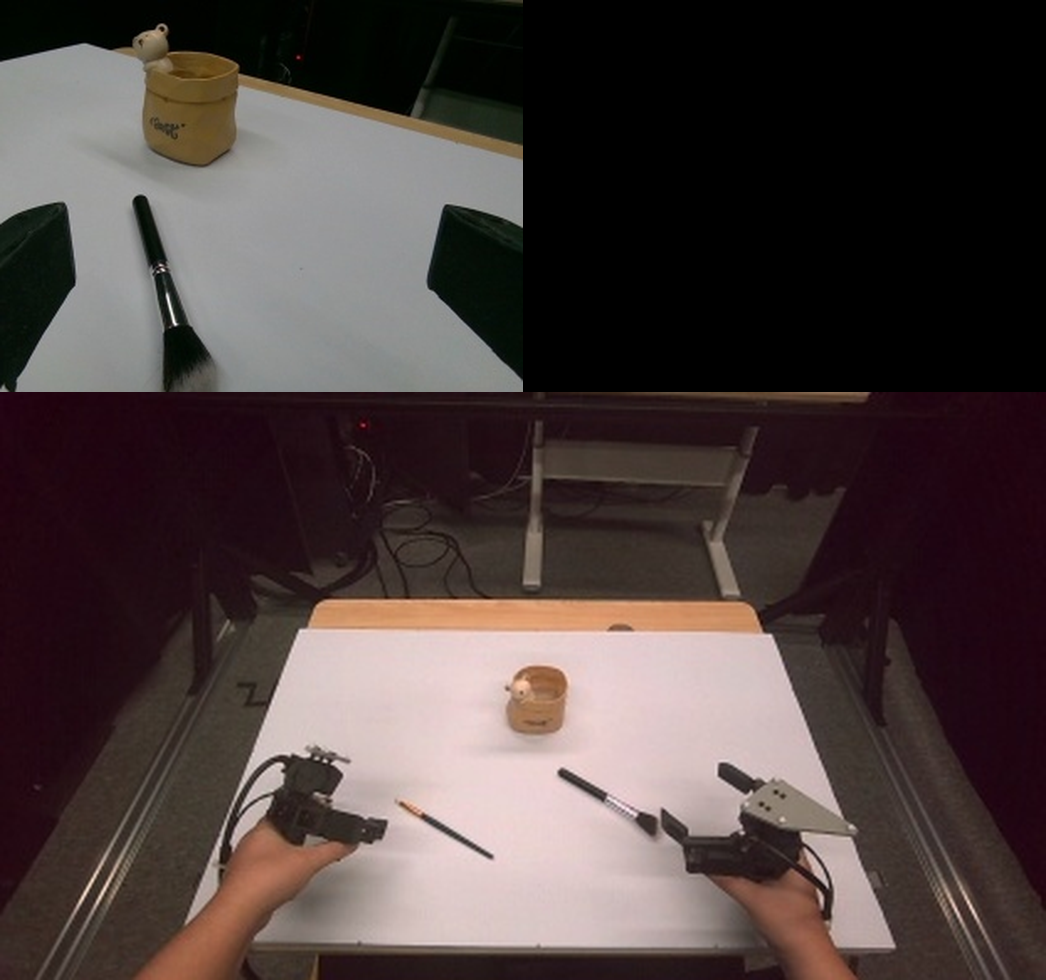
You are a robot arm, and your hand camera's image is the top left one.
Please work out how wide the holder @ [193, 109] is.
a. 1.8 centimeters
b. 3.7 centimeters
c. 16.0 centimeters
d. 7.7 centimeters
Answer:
d
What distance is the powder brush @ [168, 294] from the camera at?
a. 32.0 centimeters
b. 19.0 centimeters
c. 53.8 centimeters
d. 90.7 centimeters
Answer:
b
